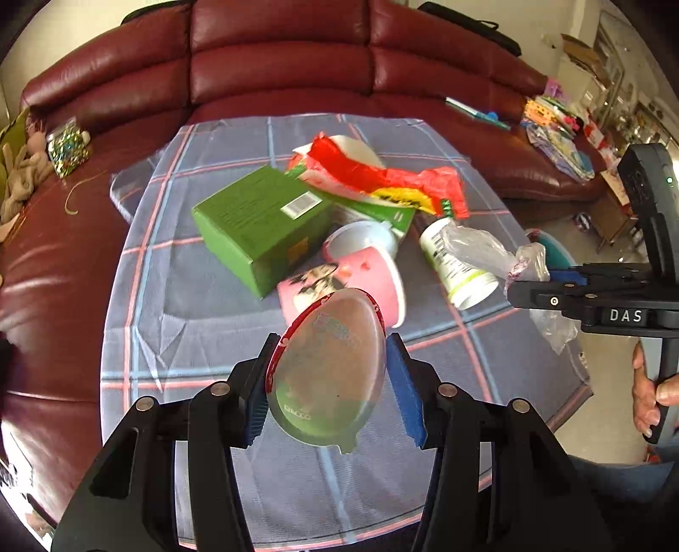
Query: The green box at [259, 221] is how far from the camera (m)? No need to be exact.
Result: roughly 0.21 m
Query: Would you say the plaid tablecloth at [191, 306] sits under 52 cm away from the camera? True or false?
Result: true
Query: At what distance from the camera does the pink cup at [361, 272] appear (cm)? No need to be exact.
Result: roughly 19 cm
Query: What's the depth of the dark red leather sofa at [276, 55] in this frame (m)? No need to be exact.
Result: roughly 0.68 m
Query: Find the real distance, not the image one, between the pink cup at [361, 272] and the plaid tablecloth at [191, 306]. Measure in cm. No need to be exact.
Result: roughly 16 cm
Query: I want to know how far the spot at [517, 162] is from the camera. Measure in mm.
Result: roughly 695 mm
